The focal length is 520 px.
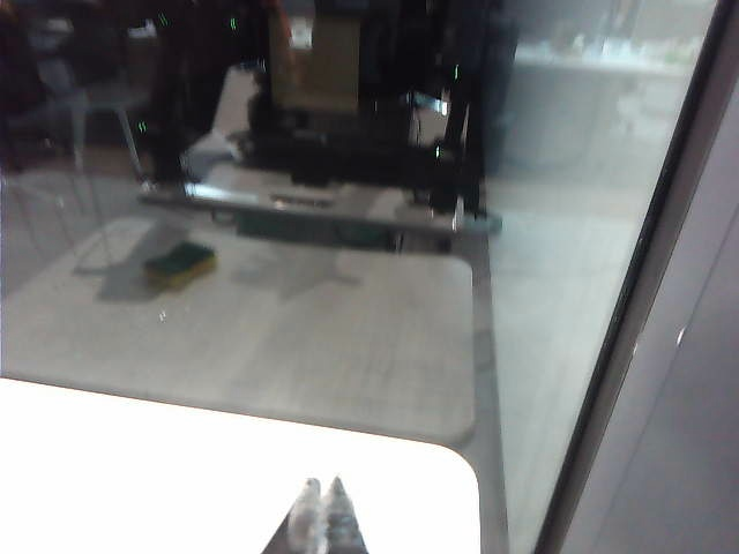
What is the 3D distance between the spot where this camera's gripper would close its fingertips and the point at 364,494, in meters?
0.49

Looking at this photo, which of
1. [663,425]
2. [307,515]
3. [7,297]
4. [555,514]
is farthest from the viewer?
[7,297]

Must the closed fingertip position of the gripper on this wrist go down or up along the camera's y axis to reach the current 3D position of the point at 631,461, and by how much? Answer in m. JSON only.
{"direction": "down", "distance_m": 0.149}

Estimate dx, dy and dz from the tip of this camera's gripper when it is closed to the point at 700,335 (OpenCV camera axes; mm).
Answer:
(283, 14, 351)

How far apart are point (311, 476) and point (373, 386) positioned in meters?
0.16

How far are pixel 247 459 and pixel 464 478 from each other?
239mm

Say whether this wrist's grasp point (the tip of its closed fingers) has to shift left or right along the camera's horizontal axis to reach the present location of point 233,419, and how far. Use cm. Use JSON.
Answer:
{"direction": "left", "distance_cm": 16.1}

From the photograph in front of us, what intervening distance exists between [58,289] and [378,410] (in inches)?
21.95

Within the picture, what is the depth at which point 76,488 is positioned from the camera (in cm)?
53.2

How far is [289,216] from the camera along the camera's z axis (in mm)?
1082

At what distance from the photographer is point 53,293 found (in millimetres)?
828

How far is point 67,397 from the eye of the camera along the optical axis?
63.8cm

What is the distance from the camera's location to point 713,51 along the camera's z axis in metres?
0.39

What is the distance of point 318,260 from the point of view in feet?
3.21

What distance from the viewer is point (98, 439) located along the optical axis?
1.928 feet

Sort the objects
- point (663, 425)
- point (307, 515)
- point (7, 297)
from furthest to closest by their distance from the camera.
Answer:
point (7, 297), point (663, 425), point (307, 515)

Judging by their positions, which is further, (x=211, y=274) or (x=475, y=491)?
(x=211, y=274)

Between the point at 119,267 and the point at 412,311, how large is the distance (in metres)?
0.51

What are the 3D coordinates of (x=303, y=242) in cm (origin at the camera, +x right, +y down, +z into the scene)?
(-14.4, -6.4, 103.5)

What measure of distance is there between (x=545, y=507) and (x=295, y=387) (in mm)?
356

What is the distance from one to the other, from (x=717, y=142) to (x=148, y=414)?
2.058 ft

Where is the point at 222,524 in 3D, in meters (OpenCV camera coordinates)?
(-0.149, 0.242, 0.511)

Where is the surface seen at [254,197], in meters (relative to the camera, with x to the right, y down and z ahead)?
(-0.261, -0.166, 1.128)

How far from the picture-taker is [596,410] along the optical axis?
550mm

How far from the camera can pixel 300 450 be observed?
0.59 metres

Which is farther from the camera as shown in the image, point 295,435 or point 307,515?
point 295,435

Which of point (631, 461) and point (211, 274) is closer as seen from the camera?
point (631, 461)
